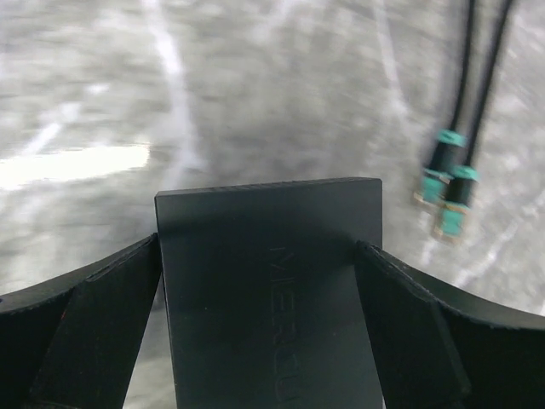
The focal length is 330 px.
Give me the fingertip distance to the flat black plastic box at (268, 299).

23 mm

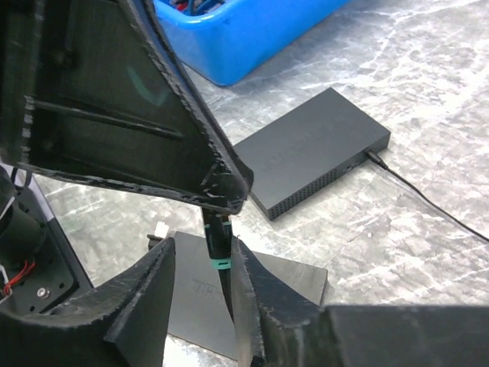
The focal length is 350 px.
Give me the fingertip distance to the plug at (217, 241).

9 mm

